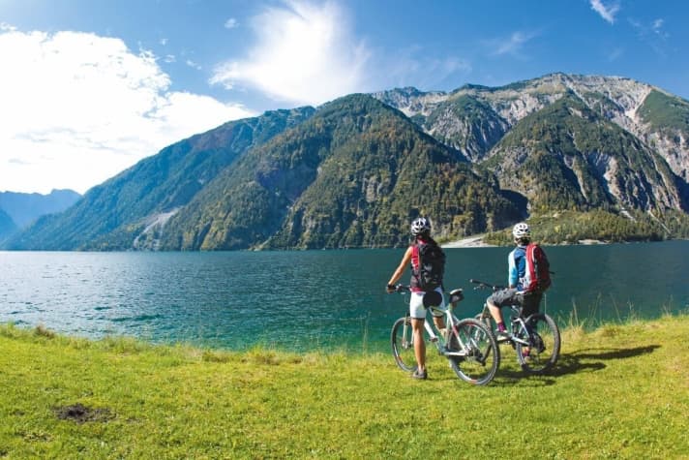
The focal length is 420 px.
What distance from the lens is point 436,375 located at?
1101 centimetres

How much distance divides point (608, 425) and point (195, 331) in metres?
38.6

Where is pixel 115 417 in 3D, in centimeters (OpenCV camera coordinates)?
(-418, 343, 766)

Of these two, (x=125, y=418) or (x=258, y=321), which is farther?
(x=258, y=321)

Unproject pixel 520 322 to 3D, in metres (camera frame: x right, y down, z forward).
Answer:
(4.68, 2.45, 11.18)

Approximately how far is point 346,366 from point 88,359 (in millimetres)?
7345

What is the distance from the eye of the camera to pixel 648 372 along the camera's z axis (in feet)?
31.9

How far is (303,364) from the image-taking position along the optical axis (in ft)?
42.4

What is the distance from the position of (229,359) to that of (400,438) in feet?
26.0

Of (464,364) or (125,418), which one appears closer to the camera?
(125,418)

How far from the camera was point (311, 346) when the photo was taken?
30.7m

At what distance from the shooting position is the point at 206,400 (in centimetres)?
880

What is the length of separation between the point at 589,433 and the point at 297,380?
6.30 meters

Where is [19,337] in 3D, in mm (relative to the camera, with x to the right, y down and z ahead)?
(-13026, 4310, 16828)

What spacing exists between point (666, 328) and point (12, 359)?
19964 mm

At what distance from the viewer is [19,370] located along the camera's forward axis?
9.63 metres

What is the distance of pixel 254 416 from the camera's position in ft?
26.5

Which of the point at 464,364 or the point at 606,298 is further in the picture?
the point at 606,298

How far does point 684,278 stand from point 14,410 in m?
95.3

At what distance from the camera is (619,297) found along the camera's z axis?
55000 millimetres

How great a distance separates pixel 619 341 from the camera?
13438mm

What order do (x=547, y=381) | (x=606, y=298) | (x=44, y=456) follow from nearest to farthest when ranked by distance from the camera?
(x=44, y=456)
(x=547, y=381)
(x=606, y=298)

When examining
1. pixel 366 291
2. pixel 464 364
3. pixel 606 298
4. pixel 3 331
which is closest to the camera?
pixel 464 364
